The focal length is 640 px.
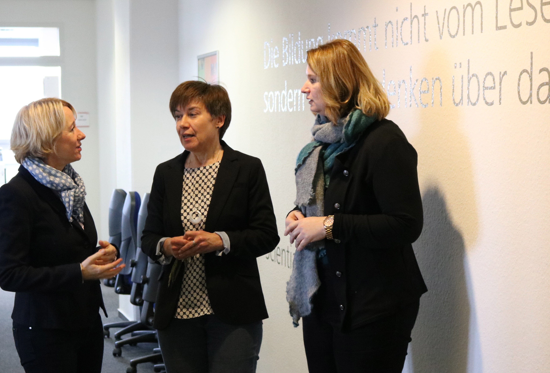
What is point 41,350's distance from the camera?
1971mm

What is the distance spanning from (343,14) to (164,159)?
292 cm

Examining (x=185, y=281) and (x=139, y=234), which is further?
(x=139, y=234)

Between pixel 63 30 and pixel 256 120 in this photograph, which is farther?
pixel 63 30

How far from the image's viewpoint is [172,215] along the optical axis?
84.4 inches

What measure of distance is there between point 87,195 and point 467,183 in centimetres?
623

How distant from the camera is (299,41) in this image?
311 centimetres

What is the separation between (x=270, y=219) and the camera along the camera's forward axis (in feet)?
7.11

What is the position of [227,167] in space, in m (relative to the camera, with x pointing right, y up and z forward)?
(-0.16, 0.07, 2.16)

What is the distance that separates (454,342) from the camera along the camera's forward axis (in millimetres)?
2078

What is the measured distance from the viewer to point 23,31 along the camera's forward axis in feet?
37.2

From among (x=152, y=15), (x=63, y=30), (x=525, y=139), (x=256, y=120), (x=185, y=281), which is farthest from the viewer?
(x=63, y=30)

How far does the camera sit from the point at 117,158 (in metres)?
5.83

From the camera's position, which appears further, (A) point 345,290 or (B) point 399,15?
(B) point 399,15

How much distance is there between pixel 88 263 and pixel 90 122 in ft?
20.0

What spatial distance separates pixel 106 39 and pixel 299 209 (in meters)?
5.48

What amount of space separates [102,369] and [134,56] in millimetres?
2428

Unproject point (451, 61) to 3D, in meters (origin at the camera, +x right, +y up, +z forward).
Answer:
(0.56, 0.39, 2.04)

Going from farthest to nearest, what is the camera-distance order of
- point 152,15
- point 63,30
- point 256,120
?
1. point 63,30
2. point 152,15
3. point 256,120

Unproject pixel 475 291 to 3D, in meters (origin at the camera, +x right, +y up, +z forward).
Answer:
(0.62, -0.32, 1.98)

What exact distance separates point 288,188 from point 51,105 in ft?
4.87

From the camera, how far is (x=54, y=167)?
2128mm

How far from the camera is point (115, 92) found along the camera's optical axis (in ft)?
20.8
